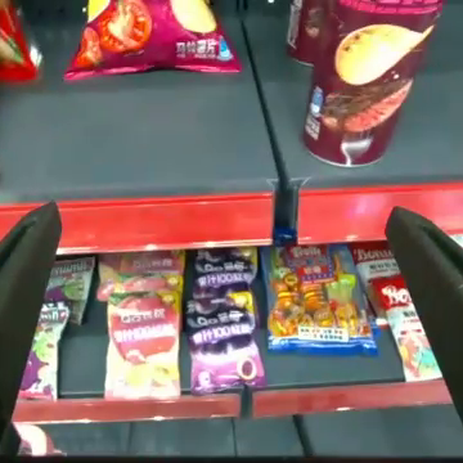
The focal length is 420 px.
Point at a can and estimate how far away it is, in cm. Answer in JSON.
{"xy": [377, 31], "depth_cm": 24.0}
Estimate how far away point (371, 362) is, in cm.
63.4
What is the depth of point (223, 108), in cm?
34.9
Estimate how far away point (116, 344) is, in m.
0.645
